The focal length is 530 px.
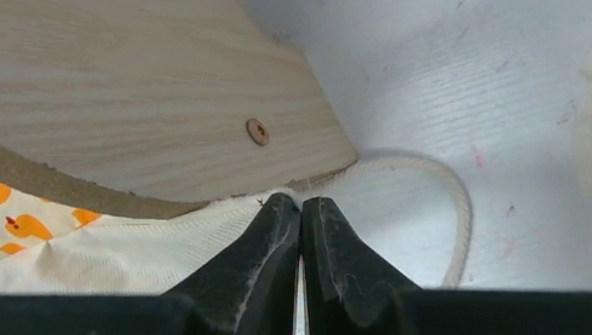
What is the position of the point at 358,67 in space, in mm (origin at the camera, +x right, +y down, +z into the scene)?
(35, -56, 291)

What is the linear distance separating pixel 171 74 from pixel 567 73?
0.185m

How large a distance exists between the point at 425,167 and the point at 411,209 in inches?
0.97

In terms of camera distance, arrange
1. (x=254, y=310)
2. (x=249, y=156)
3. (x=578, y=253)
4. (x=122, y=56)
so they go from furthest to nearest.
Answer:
1. (x=578, y=253)
2. (x=249, y=156)
3. (x=122, y=56)
4. (x=254, y=310)

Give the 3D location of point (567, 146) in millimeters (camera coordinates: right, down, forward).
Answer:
(132, -10, 250)

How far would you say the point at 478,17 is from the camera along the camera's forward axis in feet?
0.855

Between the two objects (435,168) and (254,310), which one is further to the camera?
(435,168)

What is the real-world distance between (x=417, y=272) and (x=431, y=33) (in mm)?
130

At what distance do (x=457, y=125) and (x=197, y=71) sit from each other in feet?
0.456

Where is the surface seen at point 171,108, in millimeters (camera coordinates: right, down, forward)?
(-43, -21, 182)

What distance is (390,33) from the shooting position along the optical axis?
0.281m

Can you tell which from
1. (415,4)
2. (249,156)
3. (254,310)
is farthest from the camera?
(415,4)

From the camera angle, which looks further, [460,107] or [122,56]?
[460,107]

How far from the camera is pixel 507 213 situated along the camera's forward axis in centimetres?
26.5

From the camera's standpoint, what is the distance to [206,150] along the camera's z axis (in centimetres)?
18.6

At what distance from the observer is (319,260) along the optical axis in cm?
9.2

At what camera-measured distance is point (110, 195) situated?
145 millimetres

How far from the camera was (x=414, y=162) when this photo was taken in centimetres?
28.3

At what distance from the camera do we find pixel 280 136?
0.771 ft

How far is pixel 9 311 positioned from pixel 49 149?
0.111 metres

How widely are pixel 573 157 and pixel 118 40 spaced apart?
0.693 feet

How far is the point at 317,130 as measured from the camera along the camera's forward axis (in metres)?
0.272
